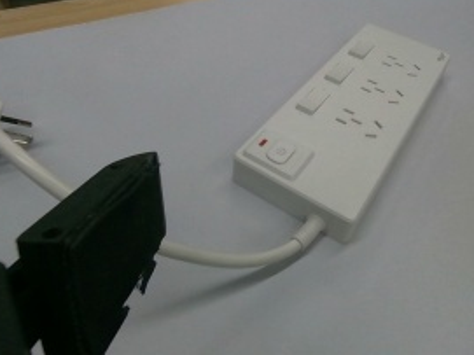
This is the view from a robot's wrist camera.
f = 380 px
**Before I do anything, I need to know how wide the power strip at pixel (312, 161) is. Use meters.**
0.083 m

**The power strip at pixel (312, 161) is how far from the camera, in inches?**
9.4 in

